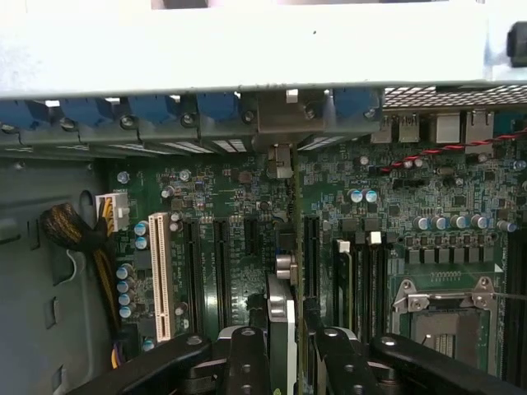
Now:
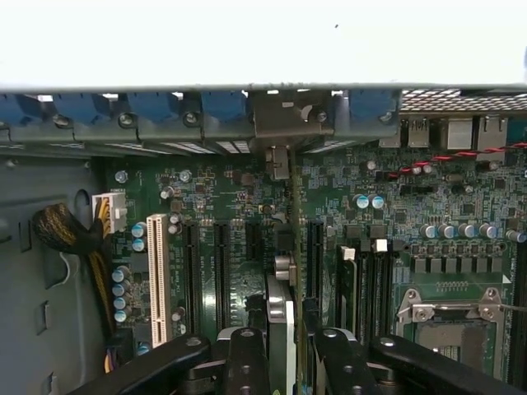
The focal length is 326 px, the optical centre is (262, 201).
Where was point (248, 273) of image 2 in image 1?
[247, 268]
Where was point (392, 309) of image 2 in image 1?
[388, 299]
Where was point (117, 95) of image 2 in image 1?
[118, 99]
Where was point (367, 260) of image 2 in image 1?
[362, 252]
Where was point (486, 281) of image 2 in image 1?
[478, 270]
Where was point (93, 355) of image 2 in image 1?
[100, 349]
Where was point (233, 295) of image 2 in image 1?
[234, 290]
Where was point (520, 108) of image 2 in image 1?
[504, 102]
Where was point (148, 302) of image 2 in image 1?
[152, 298]
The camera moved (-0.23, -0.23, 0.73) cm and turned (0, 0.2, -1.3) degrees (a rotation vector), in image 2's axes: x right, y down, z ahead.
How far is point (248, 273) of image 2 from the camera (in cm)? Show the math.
In image 1: (247, 268)
Lens distortion: small
With the camera's turn undone = (247, 268) rotated by (0, -0.2, 1.3) degrees = (244, 268)
Parallax in y = 268 - 273 = -5 px, too small to triangulate
Depth by eye ~ 21.8 cm
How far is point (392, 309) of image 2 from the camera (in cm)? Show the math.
In image 1: (388, 299)
Lens distortion: small
With the camera's turn undone = (388, 299) rotated by (0, -0.2, 1.3) degrees = (384, 302)
Parallax in x = 384 - 392 = -8 px, too small to triangulate
Depth by eye ~ 22.1 cm
